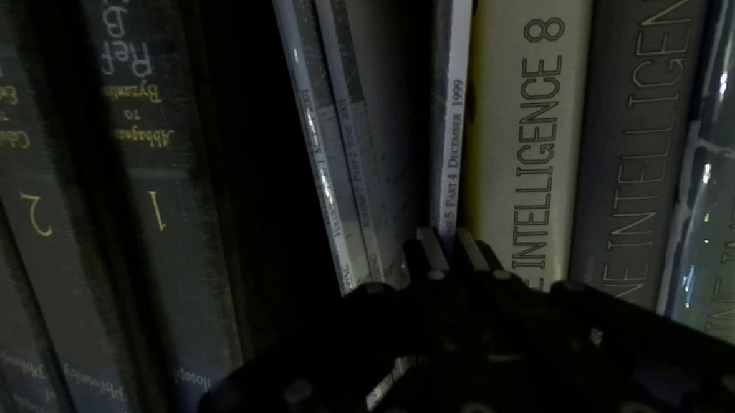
From the viewpoint of this photo, the surface at x=530, y=159 is 17.6 cm away.
From the viewpoint of this photo, the surface at x=528, y=2 is 15.7 cm away.
From the viewpoint of this photo, the surface at x=193, y=339 is 17.6 cm away.
From the viewpoint of this photo, the surface at x=642, y=174 is 17.4 cm away.
From the viewpoint of this photo, the surface at x=562, y=20 is 15.7 cm away.
From the viewpoint of this photo, the surface at x=535, y=139 is 17.3 cm away.
